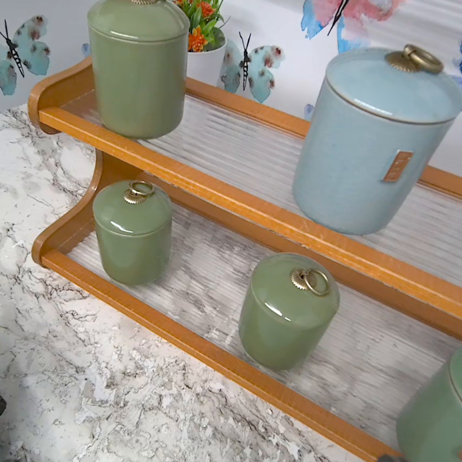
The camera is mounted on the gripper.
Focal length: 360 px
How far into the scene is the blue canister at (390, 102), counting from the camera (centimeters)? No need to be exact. About 20cm from the camera.
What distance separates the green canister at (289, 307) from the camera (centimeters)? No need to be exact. That's 28cm.
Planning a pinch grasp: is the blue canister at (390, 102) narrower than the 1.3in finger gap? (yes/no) No.
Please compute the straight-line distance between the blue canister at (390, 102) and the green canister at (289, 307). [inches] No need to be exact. I get 6in.
